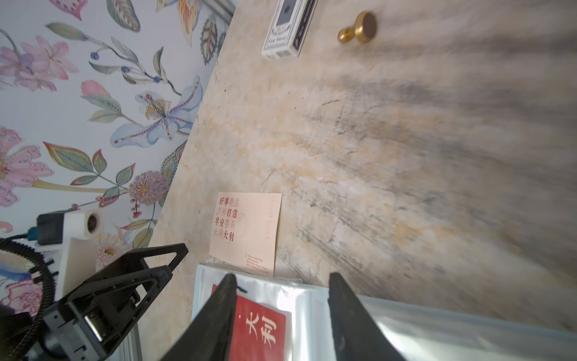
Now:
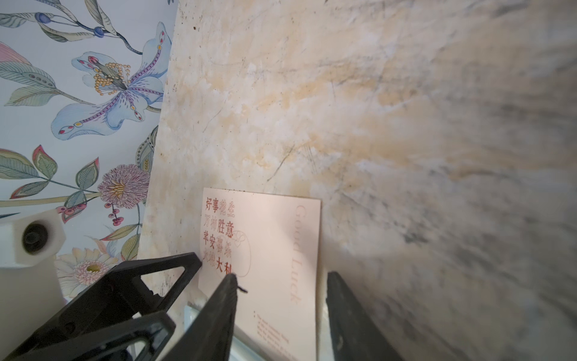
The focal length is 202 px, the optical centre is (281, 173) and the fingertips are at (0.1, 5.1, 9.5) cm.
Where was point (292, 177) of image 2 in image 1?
[273, 183]
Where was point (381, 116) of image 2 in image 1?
[308, 160]
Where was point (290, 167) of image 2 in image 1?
[273, 178]
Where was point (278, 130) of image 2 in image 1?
[269, 160]
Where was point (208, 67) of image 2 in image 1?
[232, 117]
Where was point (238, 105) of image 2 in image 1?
[249, 144]
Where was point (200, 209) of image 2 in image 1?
[215, 204]
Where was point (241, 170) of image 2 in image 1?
[247, 178]
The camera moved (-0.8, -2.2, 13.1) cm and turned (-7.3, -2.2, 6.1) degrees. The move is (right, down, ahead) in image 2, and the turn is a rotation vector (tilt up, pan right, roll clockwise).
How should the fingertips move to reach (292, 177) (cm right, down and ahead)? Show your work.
Match in image 1: (273, 183)
Lens distortion: small, but non-square pixels can throw off triangulation
Depth by eye ≈ 12.0 cm
Right of the camera = (x − centre x) × depth / focal length = (292 − 281) × 12.0 / 202 = 0.7 cm
Down from the camera = (y − centre y) × depth / focal length = (177 − 173) × 12.0 / 202 = 0.2 cm
From the fingertips = (right, down, depth) − fingertips = (0.7, 0.2, 12.0) − (0.1, 5.1, 9.5) = (0.6, -4.9, 2.5) cm
If I closed now, would that point be between the fingertips? no
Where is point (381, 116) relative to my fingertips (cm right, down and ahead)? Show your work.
Match in image 1: (308, 160)
Lens distortion: small
With the camera's turn undone = (308, 160) rotated by (7.3, 2.2, -6.1) degrees = (314, 130)
Disparity in x = 314 − 381 = -67 px
Pixels from centre = 314 − 281 = 33 px
Depth = (focal length × move right − pixels from centre × move ahead) / disparity = (202 × (-0.8) − 33 × 13.1) / (-67) = (-161.6 − 432.3) / (-67) = -593.9 / (-67) = 8.9 cm
Right of the camera ≈ 4.4 cm
Down from the camera ≈ -2.3 cm
From the fingertips = (right, down, depth) − fingertips = (4.4, -2.3, 8.9) − (0.1, 5.1, 9.5) = (4.3, -7.4, -0.6) cm
If I closed now, would that point be between the fingertips? no
